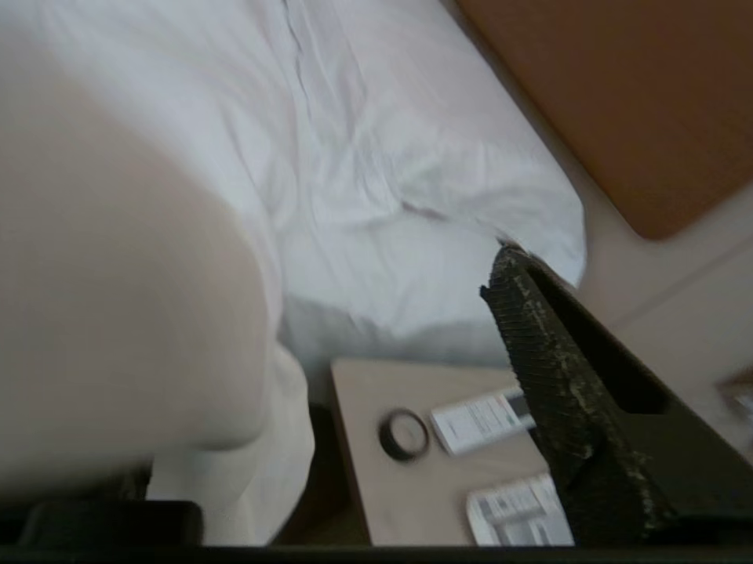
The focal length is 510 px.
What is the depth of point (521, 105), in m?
0.922
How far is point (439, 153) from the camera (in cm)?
65.9
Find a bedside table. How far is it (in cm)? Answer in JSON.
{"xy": [431, 486], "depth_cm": 53.4}
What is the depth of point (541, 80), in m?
0.892
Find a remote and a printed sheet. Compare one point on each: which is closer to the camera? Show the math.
Remote: at (482, 418), depth ≈ 60.8 cm
Printed sheet: at (513, 513), depth ≈ 53.5 cm
Compare the depths: 53.5 < 60.8
Closer: printed sheet
